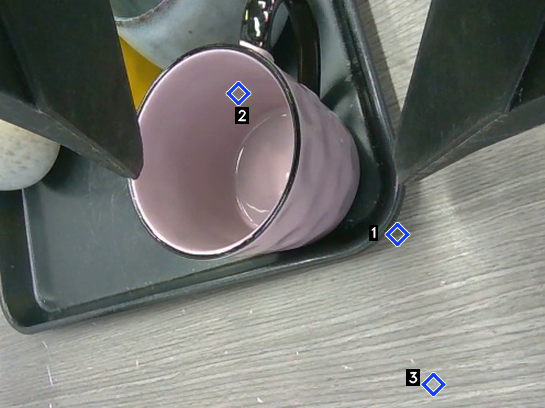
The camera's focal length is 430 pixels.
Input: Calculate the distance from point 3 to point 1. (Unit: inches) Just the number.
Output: 3.0
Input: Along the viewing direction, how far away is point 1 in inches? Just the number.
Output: 8.7
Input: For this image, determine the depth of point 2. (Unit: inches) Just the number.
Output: 8.6
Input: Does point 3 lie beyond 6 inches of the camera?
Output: yes
